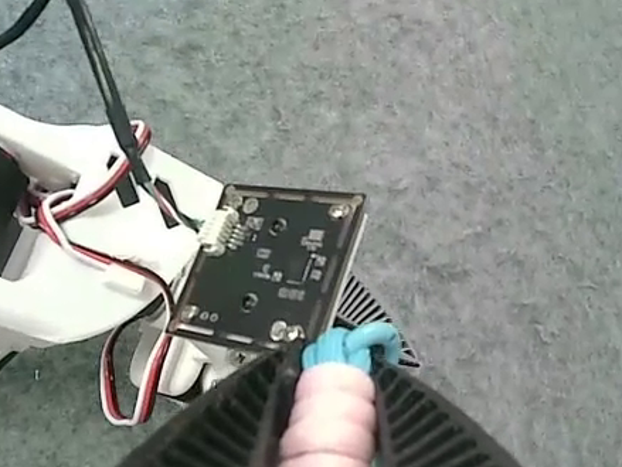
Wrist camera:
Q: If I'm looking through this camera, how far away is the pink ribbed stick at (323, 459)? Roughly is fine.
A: 11 centimetres.
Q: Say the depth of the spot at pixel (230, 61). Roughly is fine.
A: 40 centimetres.
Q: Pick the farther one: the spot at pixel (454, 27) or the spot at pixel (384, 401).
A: The spot at pixel (454, 27).
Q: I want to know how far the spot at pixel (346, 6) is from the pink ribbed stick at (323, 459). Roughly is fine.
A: 39 centimetres.
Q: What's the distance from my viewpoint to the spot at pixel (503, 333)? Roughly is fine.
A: 40 centimetres.
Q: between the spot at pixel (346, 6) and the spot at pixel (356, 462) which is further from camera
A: The spot at pixel (346, 6).
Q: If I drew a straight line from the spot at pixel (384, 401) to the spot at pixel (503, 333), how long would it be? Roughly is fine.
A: 31 centimetres.
